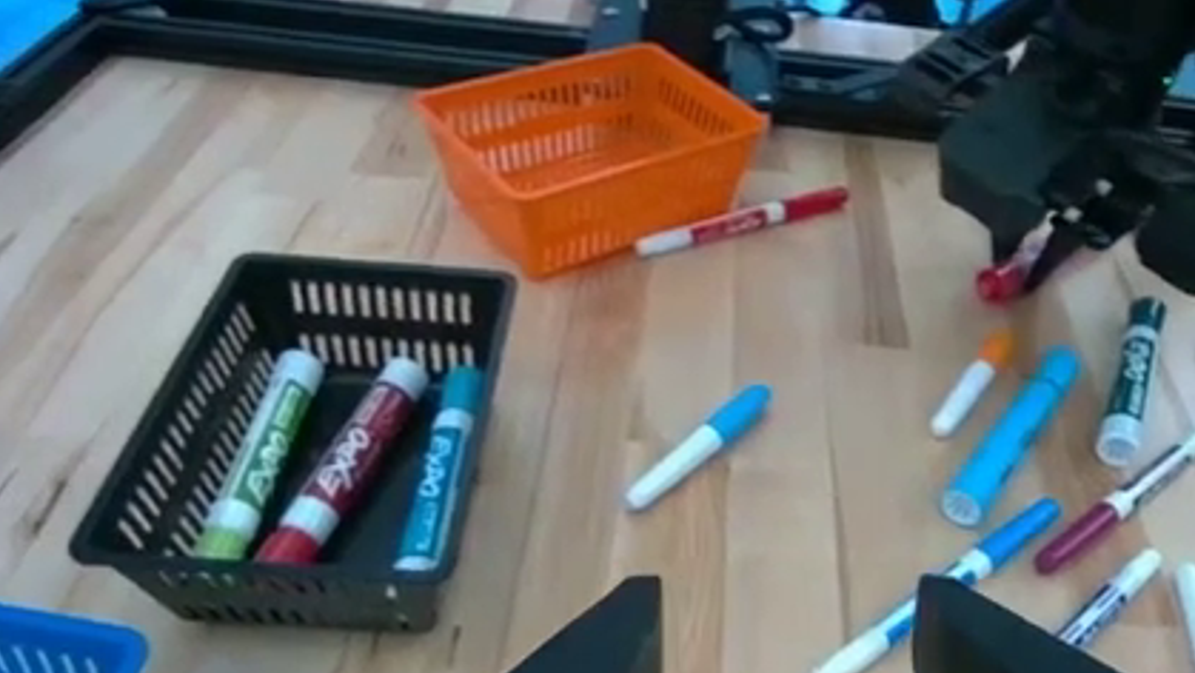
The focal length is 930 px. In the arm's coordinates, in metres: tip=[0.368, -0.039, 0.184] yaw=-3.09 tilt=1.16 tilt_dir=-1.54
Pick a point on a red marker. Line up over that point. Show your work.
Red marker: pixel (822, 201)
Going straight down, the gripper lands: below the picture
Error right in the picture ~ 0.059 m
Error up in the picture ~ 0.414 m
Picture right, in the arm's axes = (cos(yaw), sin(yaw)) = (cos(-3.09), sin(-3.09)) = (-0.999, -0.052)
Picture up, in the arm's axes = (-sin(yaw), cos(yaw)) = (0.052, -0.999)
Move = error right * picture right + error up * picture up = 0.059 * (-0.999, -0.052) + 0.414 * (0.052, -0.999) = (-0.037, -0.417) m
Goal = tip + move = (0.368, -0.039) + (-0.037, -0.417) = (0.331, -0.456) m
Length of the move = sqrt((-0.037)**2 + (-0.417)**2) = 0.419 m
Lined up to begin with (within 0.02 m)? 0.419 >= 0.02, so no
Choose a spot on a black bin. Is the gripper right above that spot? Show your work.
Black bin: pixel (366, 312)
Going straight down, the gripper lands: below the picture
Error right in the picture ~ -0.145 m
Error up in the picture ~ 0.249 m
Picture right, in the arm's axes = (cos(yaw), sin(yaw)) = (cos(-3.09), sin(-3.09)) = (-0.999, -0.052)
Picture up, in the arm's axes = (-sin(yaw), cos(yaw)) = (0.052, -0.999)
Move = error right * picture right + error up * picture up = -0.145 * (-0.999, -0.052) + 0.249 * (0.052, -0.999) = (0.158, -0.241) m
Goal = tip + move = (0.368, -0.039) + (0.158, -0.241) = (0.526, -0.280) m
Length of the move = sqrt(0.158**2 + (-0.241)**2) = 0.288 m
Lined up (within 0.02 m)? 0.288 >= 0.02, so no
